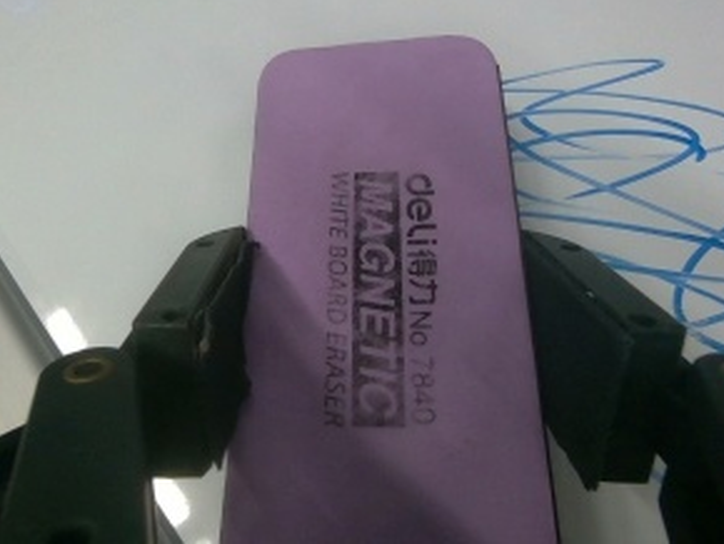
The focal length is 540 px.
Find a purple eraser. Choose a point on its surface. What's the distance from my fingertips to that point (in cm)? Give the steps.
Where the fingertips would meet: at (369, 275), depth ≈ 11.2 cm
Purple eraser: at (388, 450), depth ≈ 7.5 cm
Forward = object depth - fingertip depth = 7.5 - 11.2 = -3.7 cm
Right of the fingertips ≈ 0.0 cm
Down from the fingertips ≈ 2.2 cm
Straight-line distance = sqrt(forward^2 + right^2 + down^2) = sqrt((-3.7)^2 + 0.0^2 + 2.2^2) = 4.3 cm
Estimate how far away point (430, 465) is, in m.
0.074
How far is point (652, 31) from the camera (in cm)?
14.3
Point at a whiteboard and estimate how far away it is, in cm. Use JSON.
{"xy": [76, 63], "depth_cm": 16.9}
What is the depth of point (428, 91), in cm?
9.3
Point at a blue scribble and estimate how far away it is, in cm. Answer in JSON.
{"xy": [607, 138], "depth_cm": 13.3}
